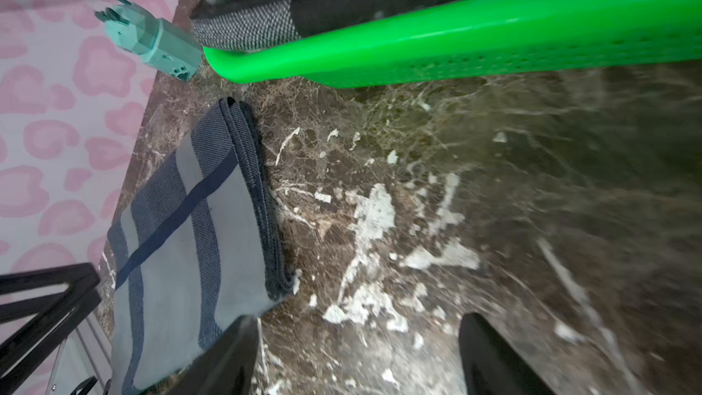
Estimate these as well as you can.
Align with the green basket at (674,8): left or right?
Answer: right
Would the jaws have to travel up or down in the wrist-cam image to be aimed directly at the green basket?
Answer: up
Estimate how far from the lens the green basket is. [inches]
Answer: 2.6
